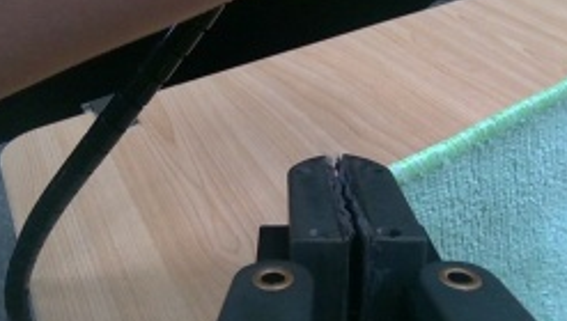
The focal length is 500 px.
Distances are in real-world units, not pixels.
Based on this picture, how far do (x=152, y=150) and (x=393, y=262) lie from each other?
26.8 cm

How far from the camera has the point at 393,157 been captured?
0.308 metres

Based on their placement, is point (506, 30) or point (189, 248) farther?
point (506, 30)

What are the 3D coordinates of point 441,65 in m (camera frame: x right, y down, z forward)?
(0.126, -0.075, 0.393)

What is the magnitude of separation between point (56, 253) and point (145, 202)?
0.174ft

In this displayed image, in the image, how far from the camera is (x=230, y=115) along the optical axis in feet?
1.148

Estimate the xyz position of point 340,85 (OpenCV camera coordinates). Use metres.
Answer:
(0.043, -0.056, 0.375)

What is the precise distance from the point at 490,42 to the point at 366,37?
0.104m

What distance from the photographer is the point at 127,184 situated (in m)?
0.299

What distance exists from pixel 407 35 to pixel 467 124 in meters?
0.134

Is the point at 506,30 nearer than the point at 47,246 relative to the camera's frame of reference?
No

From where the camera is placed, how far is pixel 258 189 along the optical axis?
0.291m

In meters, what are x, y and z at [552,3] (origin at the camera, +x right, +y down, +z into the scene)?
(0.261, -0.152, 0.478)

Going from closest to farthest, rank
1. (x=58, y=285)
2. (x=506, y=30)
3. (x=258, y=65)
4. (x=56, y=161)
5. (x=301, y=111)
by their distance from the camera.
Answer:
(x=58, y=285) → (x=56, y=161) → (x=301, y=111) → (x=258, y=65) → (x=506, y=30)

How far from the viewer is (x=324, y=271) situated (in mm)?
79

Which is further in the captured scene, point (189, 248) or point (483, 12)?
point (483, 12)

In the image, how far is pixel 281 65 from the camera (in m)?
0.402

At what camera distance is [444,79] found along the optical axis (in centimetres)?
37.7

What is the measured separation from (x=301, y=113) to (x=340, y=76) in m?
0.057

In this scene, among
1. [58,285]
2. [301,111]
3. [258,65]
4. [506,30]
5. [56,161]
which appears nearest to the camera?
[58,285]

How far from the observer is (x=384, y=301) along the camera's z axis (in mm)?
77

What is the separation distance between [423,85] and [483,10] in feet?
0.518

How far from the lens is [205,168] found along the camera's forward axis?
30.8 centimetres
